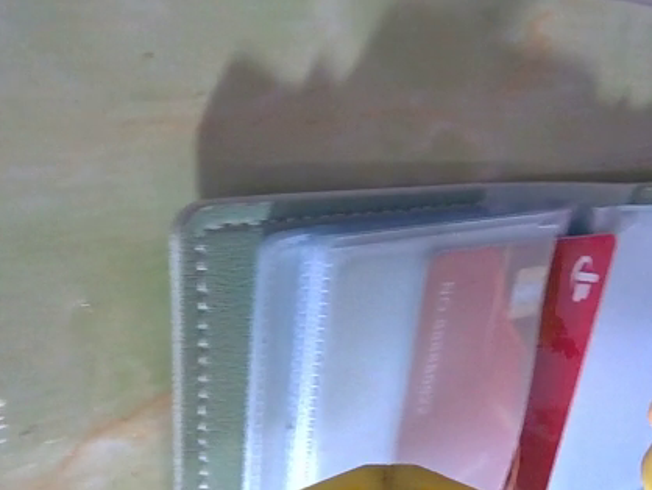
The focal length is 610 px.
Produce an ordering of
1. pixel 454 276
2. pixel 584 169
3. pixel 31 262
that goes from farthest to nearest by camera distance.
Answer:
pixel 584 169 → pixel 454 276 → pixel 31 262

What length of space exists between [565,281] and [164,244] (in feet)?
0.253

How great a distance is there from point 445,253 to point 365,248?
0.053 ft

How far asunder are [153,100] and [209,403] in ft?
0.149

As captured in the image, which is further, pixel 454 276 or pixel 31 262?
pixel 454 276

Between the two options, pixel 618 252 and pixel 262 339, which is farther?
pixel 618 252

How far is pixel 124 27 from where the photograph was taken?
8.0 centimetres

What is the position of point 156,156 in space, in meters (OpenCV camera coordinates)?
(-0.023, -0.012, 0.087)

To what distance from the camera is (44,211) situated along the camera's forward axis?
0.272ft

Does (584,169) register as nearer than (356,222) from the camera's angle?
No

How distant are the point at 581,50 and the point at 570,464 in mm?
104

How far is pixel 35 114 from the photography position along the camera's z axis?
7.9 cm

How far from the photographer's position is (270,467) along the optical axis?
10.4cm

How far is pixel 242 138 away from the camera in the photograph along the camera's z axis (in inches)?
3.62

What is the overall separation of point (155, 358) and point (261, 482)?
0.029 metres

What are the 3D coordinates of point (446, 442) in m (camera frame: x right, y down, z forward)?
(0.024, 0.039, 0.119)

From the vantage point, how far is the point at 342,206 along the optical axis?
3.95 inches

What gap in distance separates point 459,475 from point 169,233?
0.078 meters

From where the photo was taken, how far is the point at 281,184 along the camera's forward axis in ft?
0.319

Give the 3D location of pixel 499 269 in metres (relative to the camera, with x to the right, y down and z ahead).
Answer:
(0.032, 0.004, 0.109)

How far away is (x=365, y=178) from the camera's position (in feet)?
0.341

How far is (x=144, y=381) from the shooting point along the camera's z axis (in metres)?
0.098

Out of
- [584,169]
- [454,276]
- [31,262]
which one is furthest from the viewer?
[584,169]
